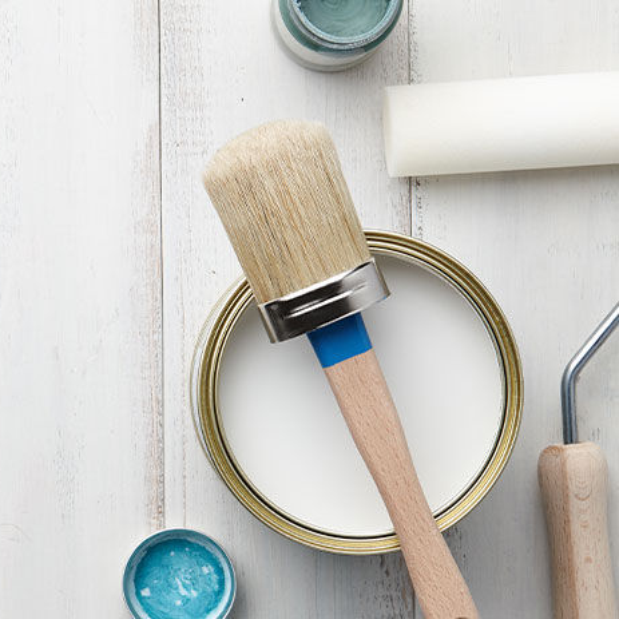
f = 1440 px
the gold metal rim of can at 256,498 width across: 15 centimeters.
the open paint can at 306,421 width, estimated: 15 centimeters.
the tan bristle at 285,207 physical width: 5 centimeters.
length of the metal ferrule at 324,302: 5 centimeters.
